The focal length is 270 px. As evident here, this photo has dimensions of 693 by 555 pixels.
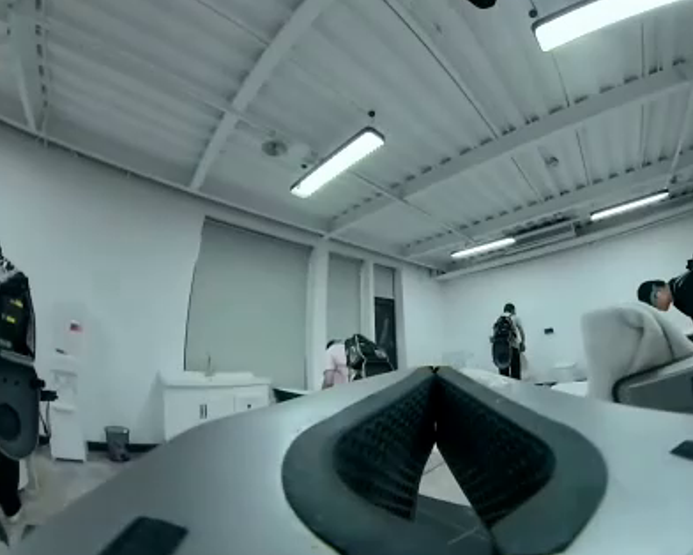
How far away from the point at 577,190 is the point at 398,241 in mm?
3161

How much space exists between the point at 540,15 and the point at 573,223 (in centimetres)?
362.2

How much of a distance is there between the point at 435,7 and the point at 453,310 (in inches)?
200.26

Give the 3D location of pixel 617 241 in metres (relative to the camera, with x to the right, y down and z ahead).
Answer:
(4.509, -0.482, 2.961)

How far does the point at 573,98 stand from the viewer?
139.0 centimetres

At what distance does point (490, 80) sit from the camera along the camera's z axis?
1483 mm

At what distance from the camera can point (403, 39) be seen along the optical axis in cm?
132.3

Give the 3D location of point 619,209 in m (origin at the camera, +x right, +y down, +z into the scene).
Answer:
(3.627, -0.842, 2.285)

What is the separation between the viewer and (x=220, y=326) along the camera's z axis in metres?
3.43

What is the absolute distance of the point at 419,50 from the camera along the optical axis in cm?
137.6

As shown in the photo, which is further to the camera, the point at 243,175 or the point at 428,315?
the point at 428,315

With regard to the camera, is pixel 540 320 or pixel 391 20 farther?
pixel 540 320

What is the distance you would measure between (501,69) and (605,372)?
87.31 inches

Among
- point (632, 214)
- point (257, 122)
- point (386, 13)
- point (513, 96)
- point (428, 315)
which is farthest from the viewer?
point (428, 315)

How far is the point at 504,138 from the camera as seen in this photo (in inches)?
79.14

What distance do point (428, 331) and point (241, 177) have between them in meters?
4.08

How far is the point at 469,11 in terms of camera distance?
1.02 meters

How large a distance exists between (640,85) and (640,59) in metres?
0.24

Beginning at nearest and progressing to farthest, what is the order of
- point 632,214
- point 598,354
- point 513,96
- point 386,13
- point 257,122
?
point 598,354
point 386,13
point 513,96
point 257,122
point 632,214

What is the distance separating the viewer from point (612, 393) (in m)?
0.12

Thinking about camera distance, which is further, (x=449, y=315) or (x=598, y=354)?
(x=449, y=315)

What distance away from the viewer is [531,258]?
4170 millimetres

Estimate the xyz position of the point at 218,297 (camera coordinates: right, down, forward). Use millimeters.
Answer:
(-1610, 273, 3439)
